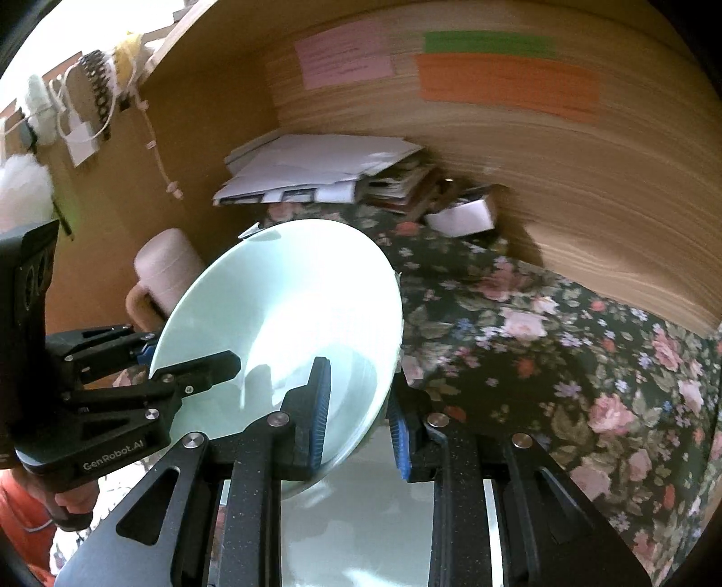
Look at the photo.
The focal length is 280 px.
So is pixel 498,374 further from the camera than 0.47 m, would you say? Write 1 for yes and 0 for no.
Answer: 0
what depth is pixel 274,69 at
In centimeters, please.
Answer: ~31.5 cm.
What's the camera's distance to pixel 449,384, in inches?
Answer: ~9.1 in.
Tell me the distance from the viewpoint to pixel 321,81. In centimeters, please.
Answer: ~30.1 cm.
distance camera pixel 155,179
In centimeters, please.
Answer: ~27.0 cm.
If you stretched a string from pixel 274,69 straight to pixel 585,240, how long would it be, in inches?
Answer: ~19.8 in.
